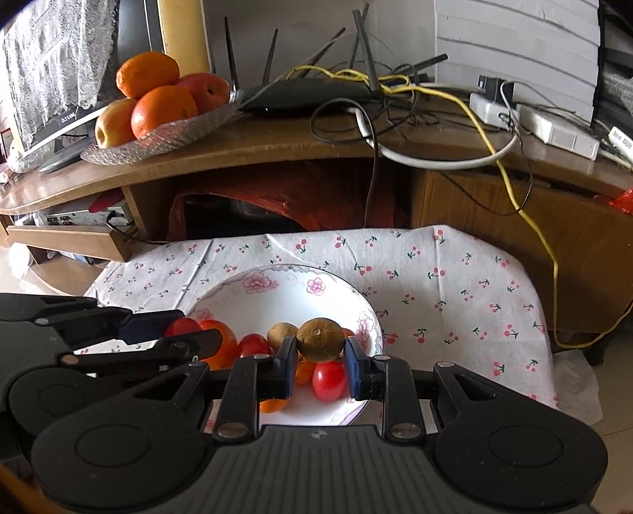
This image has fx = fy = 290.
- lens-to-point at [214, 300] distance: 279 mm
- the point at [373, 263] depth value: 317 mm
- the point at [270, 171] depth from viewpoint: 415 mm
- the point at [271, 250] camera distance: 362 mm
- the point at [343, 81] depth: 401 mm
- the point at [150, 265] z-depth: 374 mm
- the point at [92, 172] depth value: 348 mm
